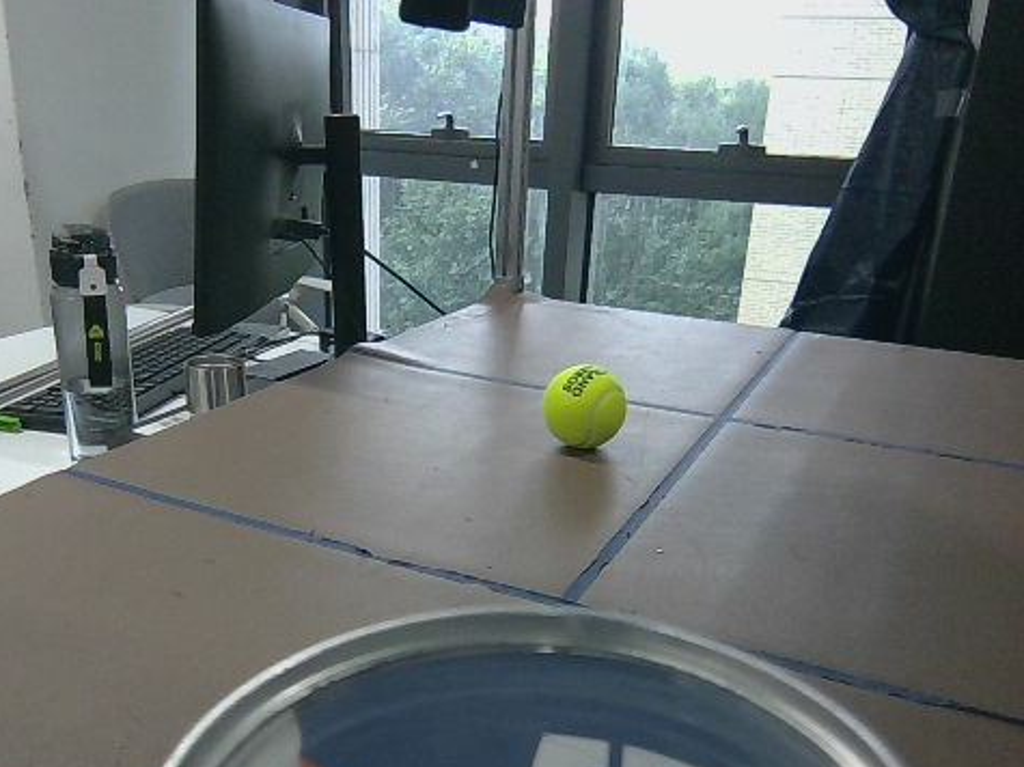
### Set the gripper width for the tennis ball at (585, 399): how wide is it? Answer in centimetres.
6.4

